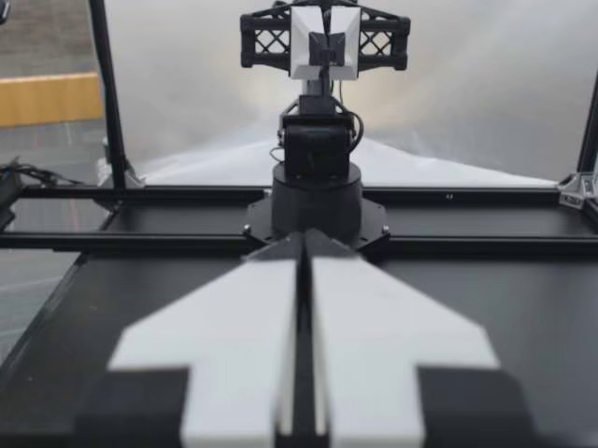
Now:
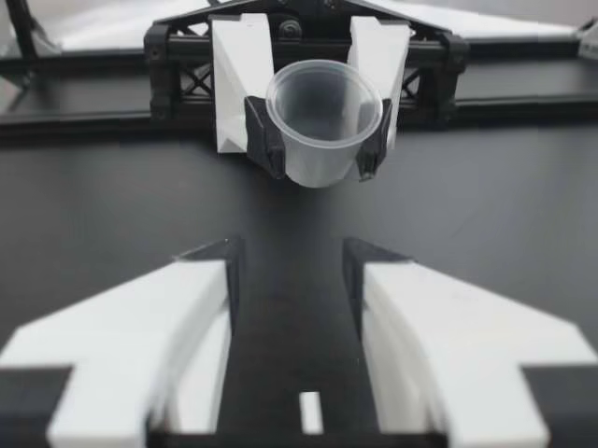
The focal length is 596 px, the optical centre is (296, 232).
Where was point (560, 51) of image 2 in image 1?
[539, 202]
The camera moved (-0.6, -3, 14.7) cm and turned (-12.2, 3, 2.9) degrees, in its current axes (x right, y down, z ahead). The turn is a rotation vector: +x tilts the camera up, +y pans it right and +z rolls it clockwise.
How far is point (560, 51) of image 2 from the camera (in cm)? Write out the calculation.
In image 1: (539, 202)
Lens distortion: small
Without the rotation = (539, 202) rotated by (12.2, -3, -2.9) degrees = (506, 61)
Parallax in x = 506 - 560 = -54 px
Pixels from centre = 506 - 296 = 210 px
Depth = (focal length × move right - pixels from centre × move ahead) / parallax = (596 × (-0.6) - 210 × 14.7) / (-54) = (-357.6 - 3087) / (-54) = -3444.6 / (-54) = 63.8 cm
